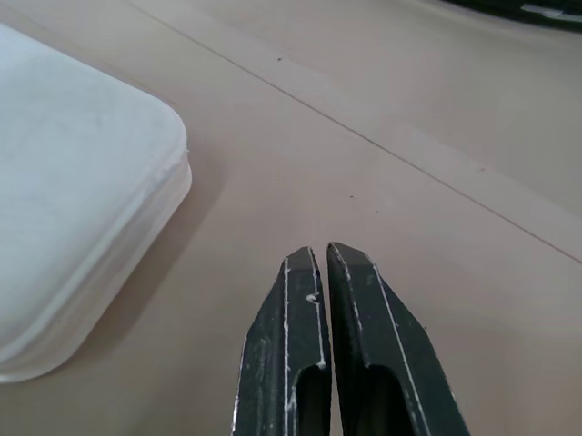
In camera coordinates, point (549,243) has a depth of 14 centimeters.
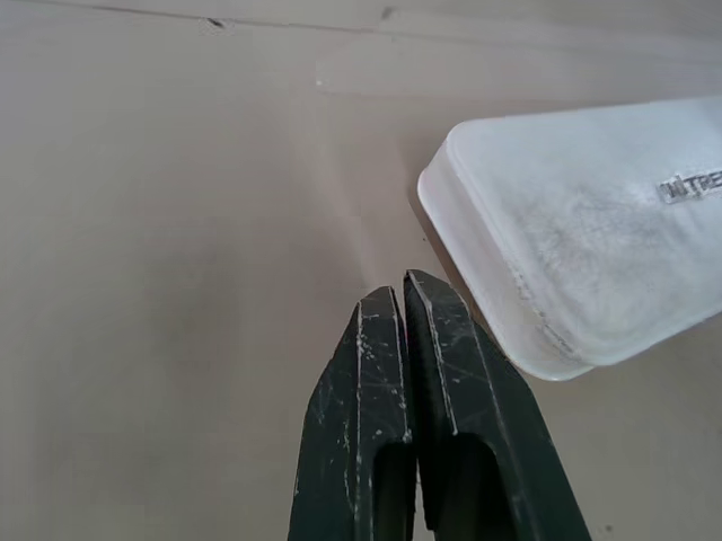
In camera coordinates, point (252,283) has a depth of 13 centimeters.
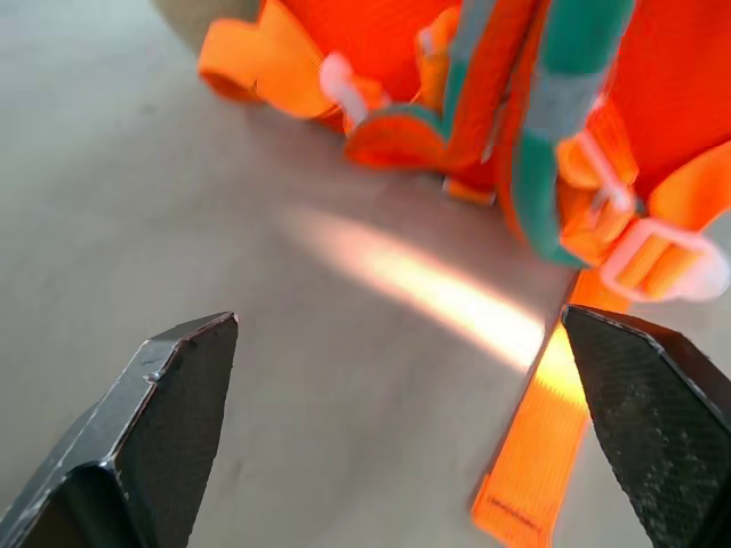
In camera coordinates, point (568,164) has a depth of 14 centimeters.
